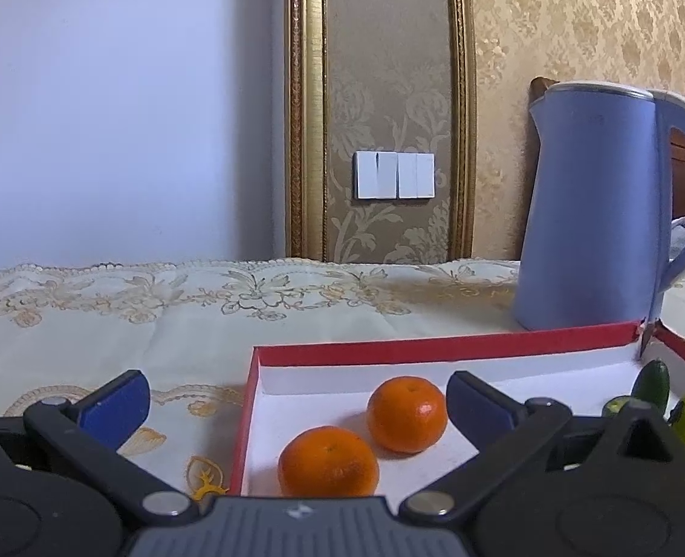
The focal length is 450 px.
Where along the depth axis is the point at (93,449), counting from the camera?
0.068 metres.
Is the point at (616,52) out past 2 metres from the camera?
No.
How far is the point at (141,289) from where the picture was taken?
0.466 metres.
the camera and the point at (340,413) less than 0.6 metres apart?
Yes.
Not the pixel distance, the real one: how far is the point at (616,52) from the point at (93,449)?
1.599 metres.
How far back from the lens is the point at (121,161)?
0.758 metres.
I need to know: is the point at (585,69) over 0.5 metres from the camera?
Yes.
